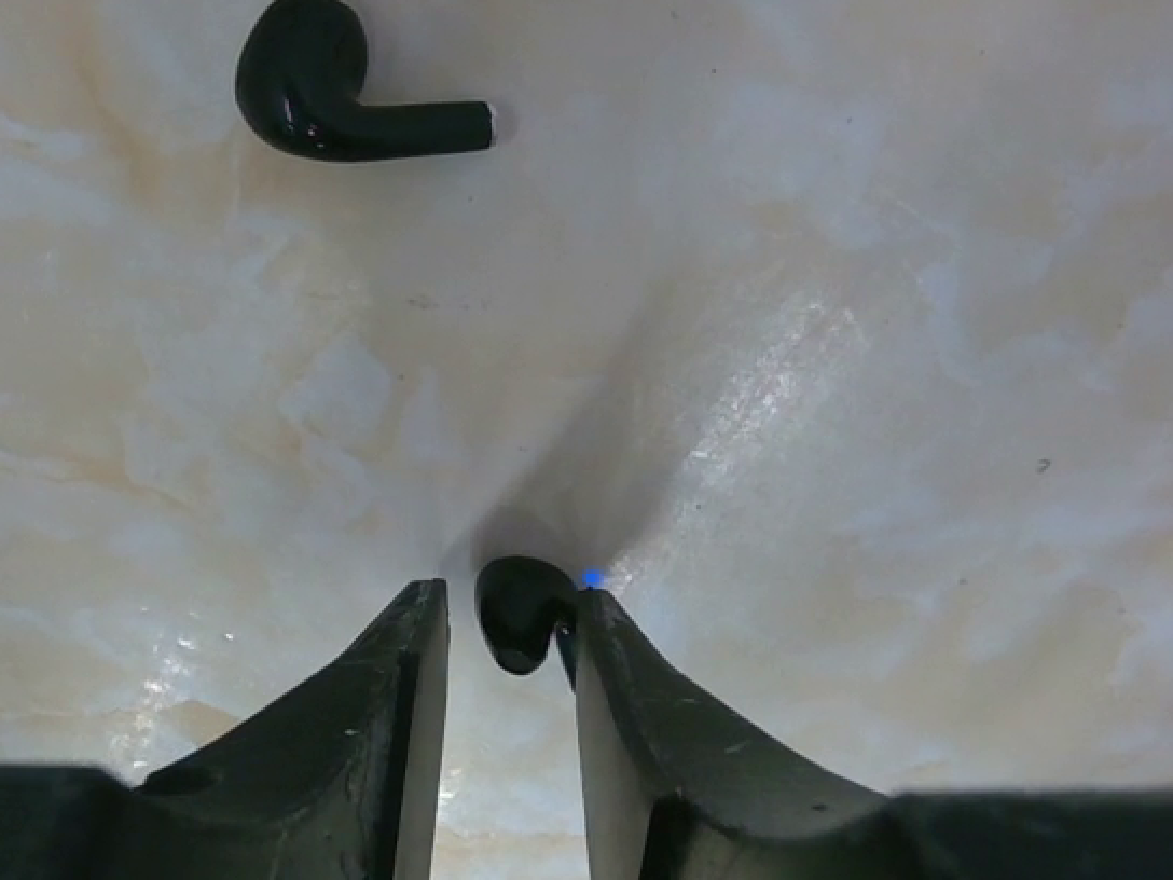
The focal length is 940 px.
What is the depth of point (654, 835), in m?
0.07
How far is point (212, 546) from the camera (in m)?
0.15
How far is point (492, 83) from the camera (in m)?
0.12
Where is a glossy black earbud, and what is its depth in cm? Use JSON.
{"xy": [300, 76], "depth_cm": 11.0}
